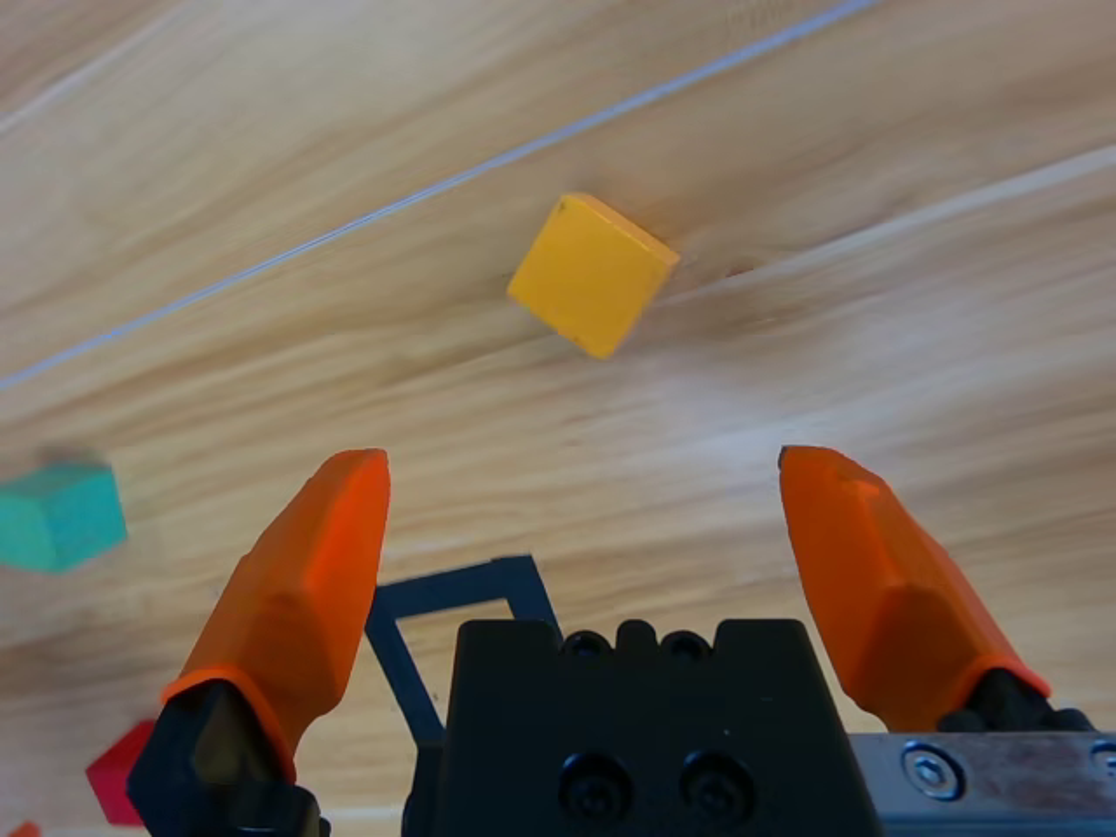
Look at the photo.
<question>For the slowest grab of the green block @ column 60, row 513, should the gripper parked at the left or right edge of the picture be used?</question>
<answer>right</answer>
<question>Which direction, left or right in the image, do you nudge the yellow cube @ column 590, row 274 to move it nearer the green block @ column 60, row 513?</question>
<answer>left</answer>
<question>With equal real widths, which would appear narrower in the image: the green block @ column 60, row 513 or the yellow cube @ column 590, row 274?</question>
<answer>the green block</answer>
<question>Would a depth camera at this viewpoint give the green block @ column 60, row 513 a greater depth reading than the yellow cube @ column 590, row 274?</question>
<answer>yes</answer>
